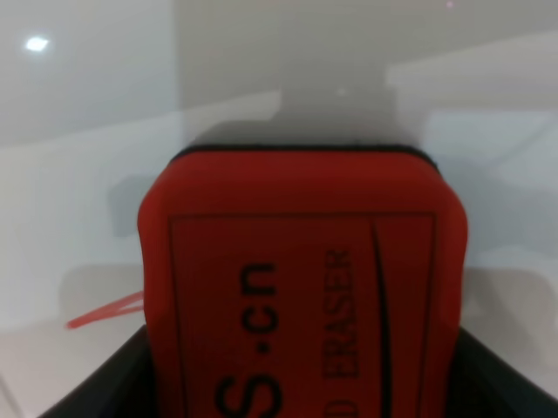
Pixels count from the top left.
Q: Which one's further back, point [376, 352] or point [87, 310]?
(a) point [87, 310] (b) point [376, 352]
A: a
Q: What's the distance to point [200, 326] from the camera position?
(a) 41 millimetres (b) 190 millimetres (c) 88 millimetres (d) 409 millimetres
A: c
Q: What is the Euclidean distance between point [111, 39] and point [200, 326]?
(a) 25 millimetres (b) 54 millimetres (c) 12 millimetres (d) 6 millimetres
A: b
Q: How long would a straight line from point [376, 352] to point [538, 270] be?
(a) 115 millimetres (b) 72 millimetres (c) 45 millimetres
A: c
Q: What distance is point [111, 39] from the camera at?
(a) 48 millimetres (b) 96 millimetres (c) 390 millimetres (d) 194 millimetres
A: b
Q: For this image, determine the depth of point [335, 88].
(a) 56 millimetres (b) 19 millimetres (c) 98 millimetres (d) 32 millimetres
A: c
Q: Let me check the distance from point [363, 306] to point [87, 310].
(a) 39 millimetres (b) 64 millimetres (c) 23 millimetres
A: b
